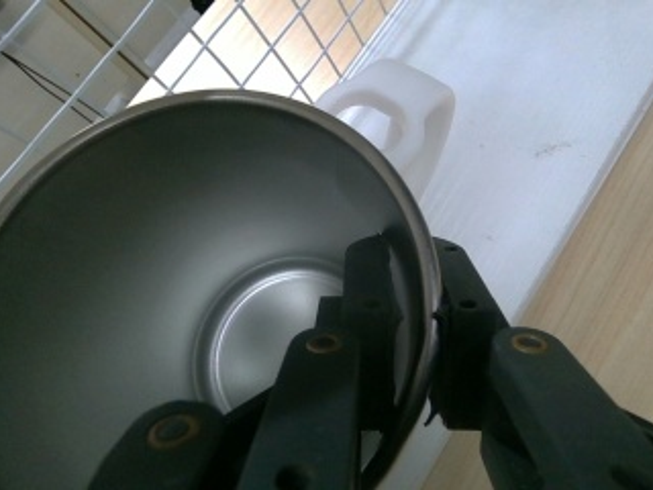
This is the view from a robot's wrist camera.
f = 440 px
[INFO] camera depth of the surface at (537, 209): 17 cm.
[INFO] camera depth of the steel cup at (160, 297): 16 cm.
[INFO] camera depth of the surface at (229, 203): 15 cm.
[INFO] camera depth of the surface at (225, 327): 17 cm.
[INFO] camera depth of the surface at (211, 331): 17 cm.
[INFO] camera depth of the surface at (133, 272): 15 cm.
